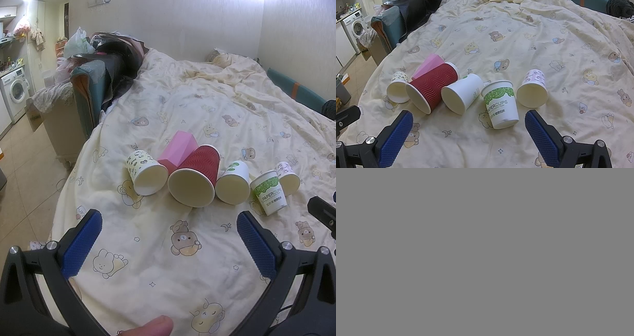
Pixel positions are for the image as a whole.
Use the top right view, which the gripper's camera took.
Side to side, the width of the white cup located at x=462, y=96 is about 5.7cm.
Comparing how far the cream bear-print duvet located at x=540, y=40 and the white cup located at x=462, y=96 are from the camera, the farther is the cream bear-print duvet.
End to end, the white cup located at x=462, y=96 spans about 10.0cm.
